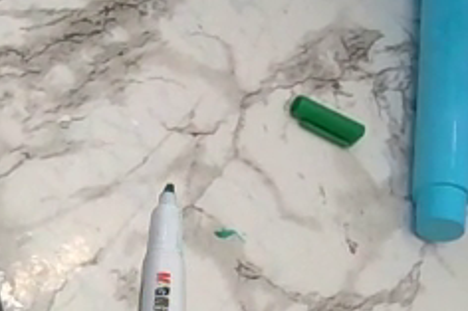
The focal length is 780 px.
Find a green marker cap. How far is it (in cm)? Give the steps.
Position in the image: (342, 129)
Edges: (292, 105), (358, 138)
Apparent size = sqrt((358 - 292)^2 + (138 - 105)^2) = 74 px
Real size ≈ 4.0 cm
Distance = focal length * real size / apparent size = 780 * 4.0 / 74 = 42.2 cm
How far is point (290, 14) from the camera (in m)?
0.427
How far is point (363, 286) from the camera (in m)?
0.382
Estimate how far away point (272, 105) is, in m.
0.393
